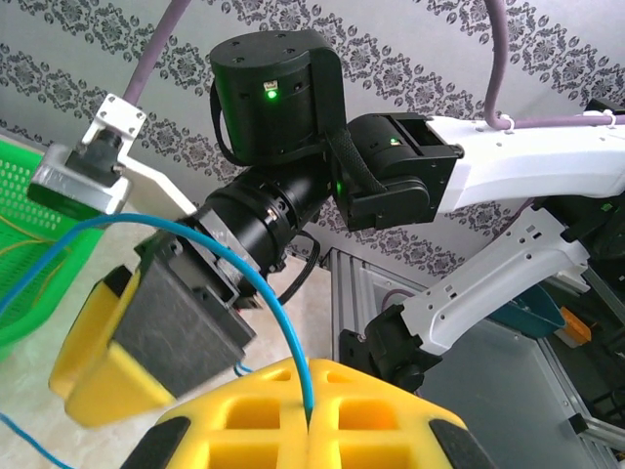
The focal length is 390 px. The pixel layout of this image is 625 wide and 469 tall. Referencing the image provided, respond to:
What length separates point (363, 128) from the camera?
10.68 inches

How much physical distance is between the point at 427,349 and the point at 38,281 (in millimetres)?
456

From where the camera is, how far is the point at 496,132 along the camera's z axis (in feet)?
0.93

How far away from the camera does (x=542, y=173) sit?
28.5cm

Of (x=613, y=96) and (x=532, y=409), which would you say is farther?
(x=532, y=409)

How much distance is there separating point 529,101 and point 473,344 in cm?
46.3

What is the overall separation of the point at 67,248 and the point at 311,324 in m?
0.35

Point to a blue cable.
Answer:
(266,294)

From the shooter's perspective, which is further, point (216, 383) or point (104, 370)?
point (216, 383)

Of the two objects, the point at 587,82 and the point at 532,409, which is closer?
the point at 587,82

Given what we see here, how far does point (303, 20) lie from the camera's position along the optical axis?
1.826 ft

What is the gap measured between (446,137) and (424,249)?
0.54 metres

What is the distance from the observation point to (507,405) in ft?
2.22

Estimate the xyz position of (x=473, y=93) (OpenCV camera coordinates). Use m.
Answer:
(0.263, -0.227, 0.599)

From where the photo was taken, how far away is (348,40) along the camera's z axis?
0.57 meters

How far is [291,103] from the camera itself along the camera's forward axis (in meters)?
0.20

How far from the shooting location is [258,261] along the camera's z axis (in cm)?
21.8

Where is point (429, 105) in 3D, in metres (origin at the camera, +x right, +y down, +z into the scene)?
(0.198, -0.213, 0.615)
